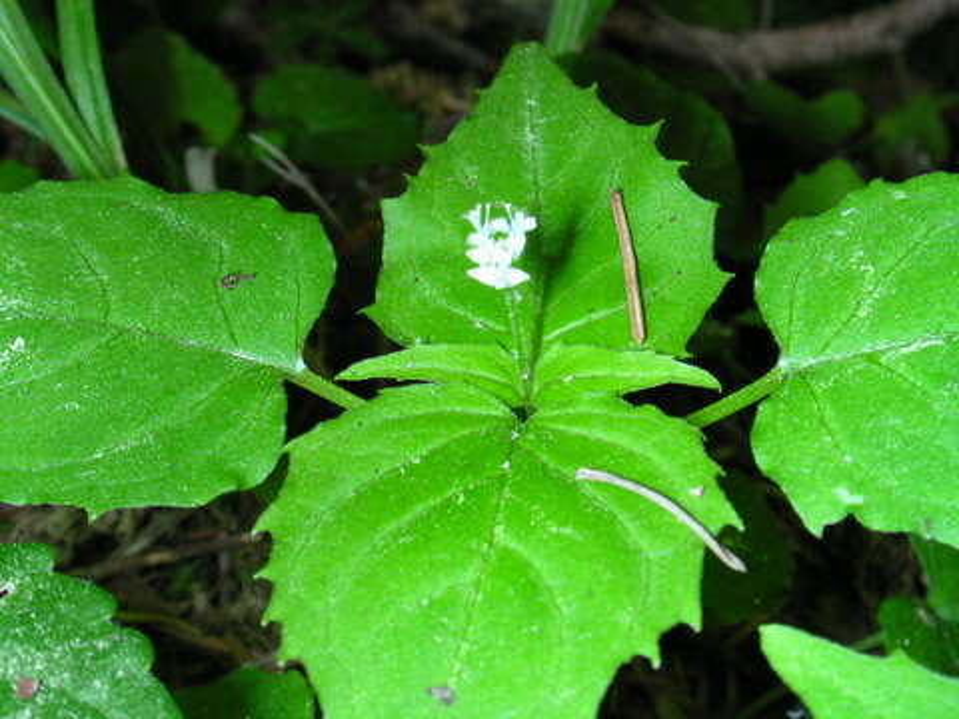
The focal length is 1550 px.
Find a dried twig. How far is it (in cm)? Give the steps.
Pixel: (670, 508)
Endpoints: (582, 468), (744, 564)
Size in the image = √((744 − 582)² + (564 − 468)²) = 188 px
Physical size ≈ 1.8 cm
Depth = focal length × physical size ÷ size in the image = 1550 × 1.8 ÷ 188 = 14.8 cm
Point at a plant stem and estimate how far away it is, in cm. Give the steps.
Pixel: (738, 400)
Endpoints: (690, 422), (782, 376)
Size in the image = √((782 − 690)² + (422 − 376)²) = 103 px
Physical size ≈ 1.1 cm
Depth = focal length × physical size ÷ size in the image = 1550 × 1.1 ÷ 103 = 16.6 cm
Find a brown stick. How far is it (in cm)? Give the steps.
Pixel: (628, 268)
Endpoints: (616, 190), (640, 342)
Size in the image = √((640 − 616)² + (342 − 190)²) = 154 px
Physical size ≈ 1.7 cm
Depth = focal length × physical size ÷ size in the image = 1550 × 1.7 ÷ 154 = 17.1 cm
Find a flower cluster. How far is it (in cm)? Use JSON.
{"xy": [498, 244], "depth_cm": 16.2}
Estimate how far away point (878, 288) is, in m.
0.17
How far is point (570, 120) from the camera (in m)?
0.17
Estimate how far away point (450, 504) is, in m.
0.15
